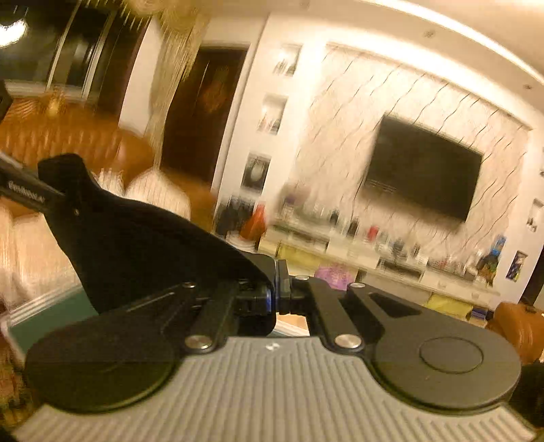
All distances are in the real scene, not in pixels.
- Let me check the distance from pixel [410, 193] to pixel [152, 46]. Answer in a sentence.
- Between pixel [410, 193] and pixel [152, 46], the distance is 2.99 metres.
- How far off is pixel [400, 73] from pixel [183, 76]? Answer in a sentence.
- The vector from pixel [183, 76] to pixel [400, 73] has a length of 2.39 metres.
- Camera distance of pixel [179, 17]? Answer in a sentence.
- Along the camera's viewing axis, pixel [179, 17] is 2.01 metres out.
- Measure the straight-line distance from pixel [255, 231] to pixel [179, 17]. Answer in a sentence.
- The distance of pixel [255, 231] from pixel [179, 17] is about 2.46 metres.
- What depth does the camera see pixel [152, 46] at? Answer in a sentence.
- The estimated depth of pixel [152, 46] from the camera is 2.04 metres.
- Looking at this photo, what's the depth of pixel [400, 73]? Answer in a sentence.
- Pixel [400, 73] is at a depth of 1.99 metres.
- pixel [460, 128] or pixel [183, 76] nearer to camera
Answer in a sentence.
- Pixel [460, 128] and pixel [183, 76] differ in depth, and the closer of them is pixel [460, 128].
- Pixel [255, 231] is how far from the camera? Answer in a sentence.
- The distance from the camera to pixel [255, 231] comes out to 2.34 metres.
